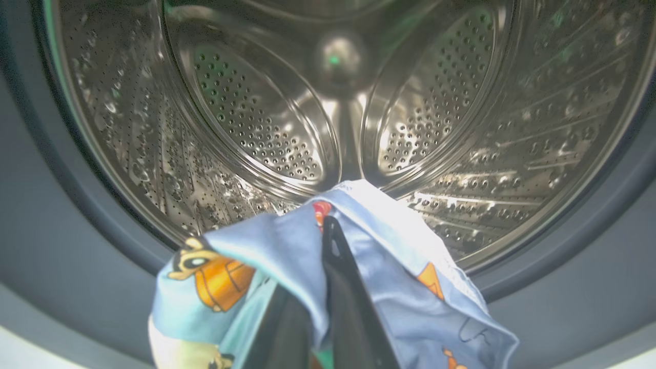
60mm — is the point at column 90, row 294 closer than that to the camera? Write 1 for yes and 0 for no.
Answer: 0
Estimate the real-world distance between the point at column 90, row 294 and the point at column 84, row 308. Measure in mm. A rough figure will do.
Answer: roughly 7mm
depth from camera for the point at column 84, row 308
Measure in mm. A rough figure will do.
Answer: roughly 113mm
